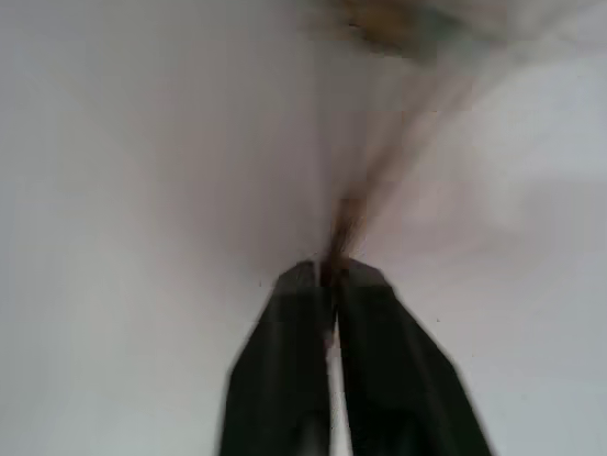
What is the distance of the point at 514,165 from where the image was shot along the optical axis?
9.7 cm

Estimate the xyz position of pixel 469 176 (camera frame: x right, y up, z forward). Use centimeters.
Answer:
(3.7, 1.1, 9.7)

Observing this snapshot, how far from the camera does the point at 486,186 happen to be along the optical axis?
0.098 m

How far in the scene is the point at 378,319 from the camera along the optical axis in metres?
0.074

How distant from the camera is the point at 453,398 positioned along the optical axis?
2.59 inches

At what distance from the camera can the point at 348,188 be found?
0.318 feet

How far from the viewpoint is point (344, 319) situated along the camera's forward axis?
0.080 meters

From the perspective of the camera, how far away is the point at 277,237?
102mm

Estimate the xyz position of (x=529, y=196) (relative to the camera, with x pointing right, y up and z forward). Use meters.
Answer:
(0.052, 0.007, 0.100)

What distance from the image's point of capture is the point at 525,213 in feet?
0.330

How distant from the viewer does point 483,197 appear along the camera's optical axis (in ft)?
0.323
